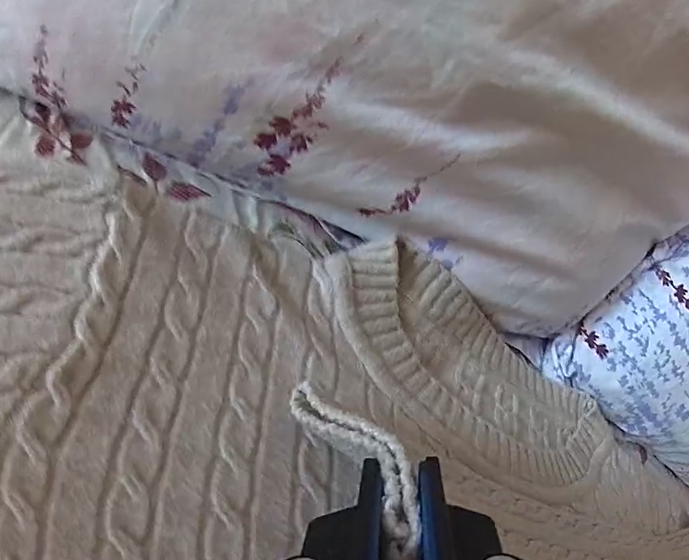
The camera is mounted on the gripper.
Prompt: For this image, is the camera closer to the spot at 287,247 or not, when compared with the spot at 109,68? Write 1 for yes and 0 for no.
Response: 0

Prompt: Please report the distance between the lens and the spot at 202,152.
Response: 19.1 centimetres

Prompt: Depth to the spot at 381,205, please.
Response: 21.0 centimetres

